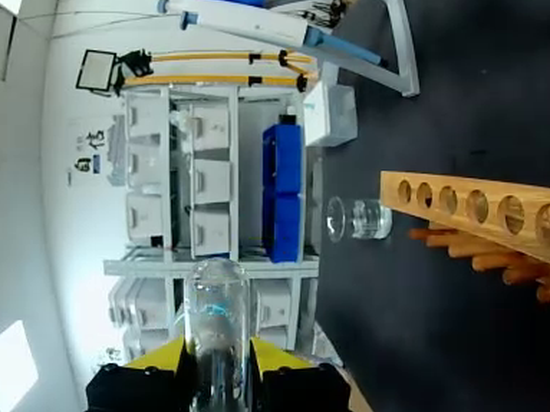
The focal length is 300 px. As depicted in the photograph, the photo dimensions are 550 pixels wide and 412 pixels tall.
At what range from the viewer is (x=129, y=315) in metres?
1.810

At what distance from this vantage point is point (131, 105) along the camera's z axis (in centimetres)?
166.5

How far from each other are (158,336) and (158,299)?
30.1cm

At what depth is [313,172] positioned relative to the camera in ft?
7.183

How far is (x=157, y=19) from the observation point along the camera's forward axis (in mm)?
2095

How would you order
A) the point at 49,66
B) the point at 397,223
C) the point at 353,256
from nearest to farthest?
the point at 397,223 → the point at 353,256 → the point at 49,66

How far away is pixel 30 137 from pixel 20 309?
4.796 feet

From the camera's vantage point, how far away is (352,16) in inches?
18.89

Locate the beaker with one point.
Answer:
(358,218)

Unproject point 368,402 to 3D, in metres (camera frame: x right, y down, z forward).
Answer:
(0.178, 0.330, 0.427)

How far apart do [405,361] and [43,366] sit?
115.46 inches

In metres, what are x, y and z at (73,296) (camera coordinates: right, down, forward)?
(-1.815, 0.817, 2.234)

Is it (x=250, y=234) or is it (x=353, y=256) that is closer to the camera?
(x=353, y=256)

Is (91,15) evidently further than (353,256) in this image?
Yes

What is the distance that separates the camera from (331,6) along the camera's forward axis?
221.0cm

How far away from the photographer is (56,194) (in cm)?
212.4

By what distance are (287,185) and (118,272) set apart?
1.210m

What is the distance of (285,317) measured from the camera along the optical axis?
1984 mm
